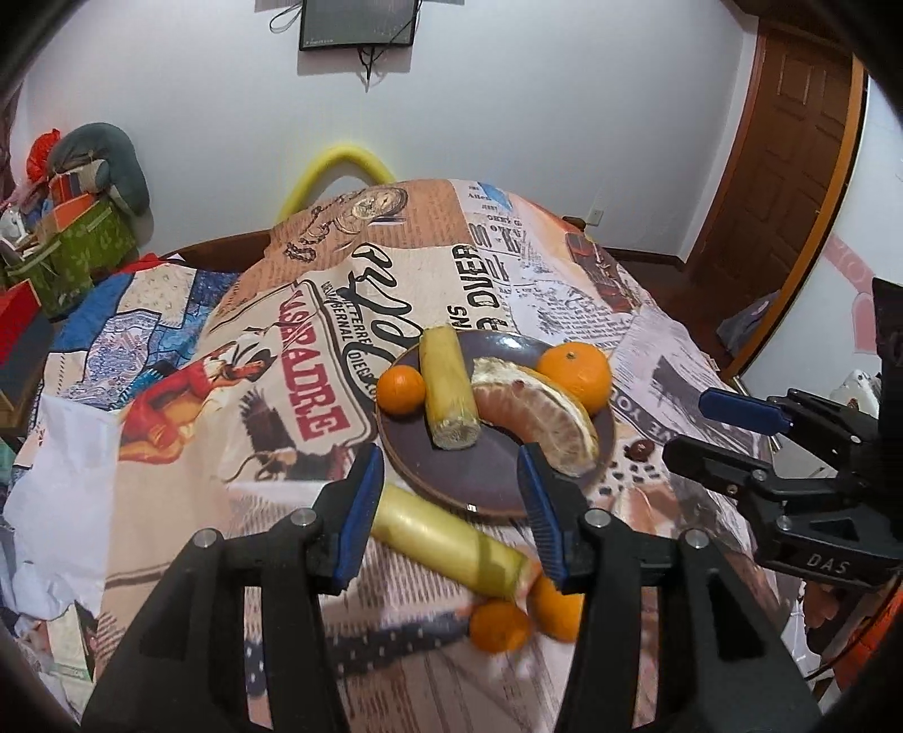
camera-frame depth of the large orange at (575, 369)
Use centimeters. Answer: about 26.0 cm
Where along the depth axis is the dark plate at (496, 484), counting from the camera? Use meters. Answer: about 0.234 m
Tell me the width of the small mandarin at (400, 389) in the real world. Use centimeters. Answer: about 3.6 cm
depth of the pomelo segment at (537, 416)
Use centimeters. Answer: about 24.5 cm
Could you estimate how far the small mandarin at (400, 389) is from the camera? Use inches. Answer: about 9.8 in
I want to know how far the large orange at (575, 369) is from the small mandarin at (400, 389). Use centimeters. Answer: about 13.4 cm
